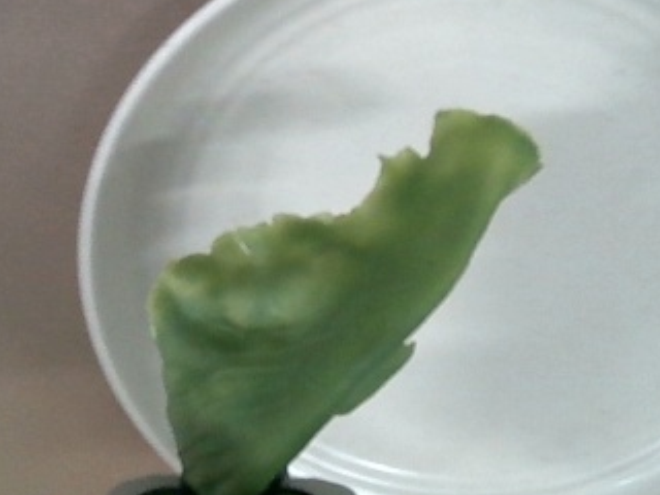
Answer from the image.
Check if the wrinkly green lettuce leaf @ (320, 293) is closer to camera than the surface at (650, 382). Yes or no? Yes.
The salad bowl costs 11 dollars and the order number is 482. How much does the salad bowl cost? 11 dollars
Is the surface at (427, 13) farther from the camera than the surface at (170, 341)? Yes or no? Yes.
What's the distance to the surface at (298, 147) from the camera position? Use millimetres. 204 mm.
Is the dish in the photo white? Yes, the dish is white.
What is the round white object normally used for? Serving or holding food
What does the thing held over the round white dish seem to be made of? It seems to be made of leafy plant matter.
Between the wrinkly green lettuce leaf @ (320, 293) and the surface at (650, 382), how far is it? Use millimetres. 147 mm.
